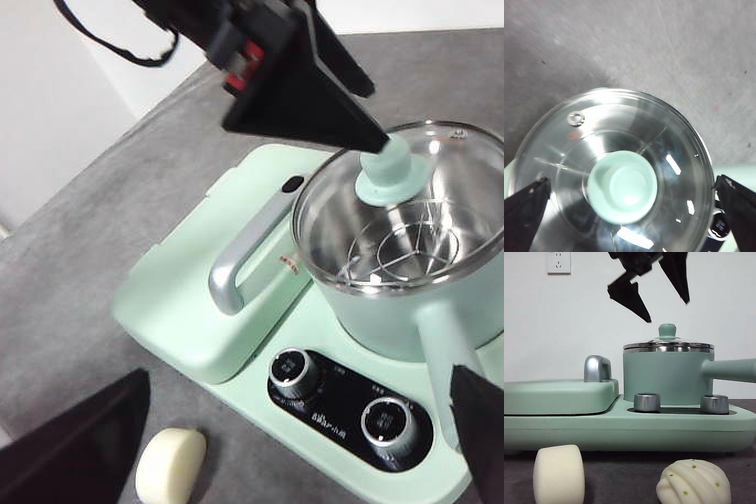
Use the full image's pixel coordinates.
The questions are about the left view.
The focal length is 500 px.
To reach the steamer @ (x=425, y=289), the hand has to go right.
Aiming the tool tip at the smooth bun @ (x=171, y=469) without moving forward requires 10.1 cm to the left and 22.2 cm down.
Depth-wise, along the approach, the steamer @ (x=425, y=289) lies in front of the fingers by 15.8 cm.
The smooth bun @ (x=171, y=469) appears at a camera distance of 39.6 cm.
